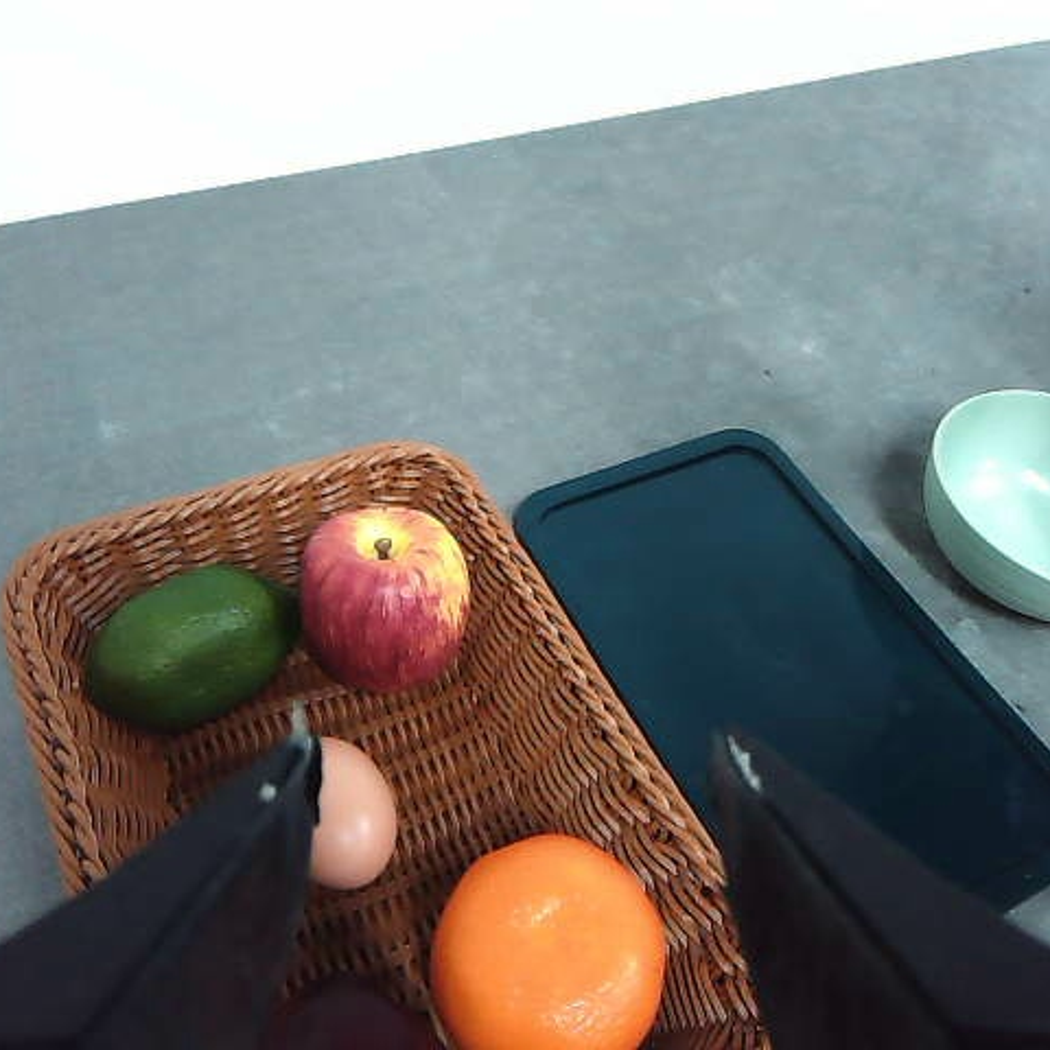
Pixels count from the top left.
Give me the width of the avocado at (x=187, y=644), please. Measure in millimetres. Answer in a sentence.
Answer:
Edge to edge, the avocado at (x=187, y=644) spans 57 mm.
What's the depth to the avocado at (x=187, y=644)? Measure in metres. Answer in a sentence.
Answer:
In this image, the depth of the avocado at (x=187, y=644) is roughly 0.383 m.
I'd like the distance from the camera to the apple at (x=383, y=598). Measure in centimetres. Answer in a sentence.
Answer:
The apple at (x=383, y=598) sits 38.5 cm from the camera.
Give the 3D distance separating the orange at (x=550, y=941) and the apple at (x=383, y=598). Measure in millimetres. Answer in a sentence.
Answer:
The straight-line distance between the orange at (x=550, y=941) and the apple at (x=383, y=598) is 139 mm.
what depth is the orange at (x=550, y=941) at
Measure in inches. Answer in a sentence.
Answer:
The distance between the lens and the orange at (x=550, y=941) is 12.4 in.
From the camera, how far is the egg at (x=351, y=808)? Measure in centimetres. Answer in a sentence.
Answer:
In camera coordinates, the egg at (x=351, y=808) has a depth of 36.0 cm.
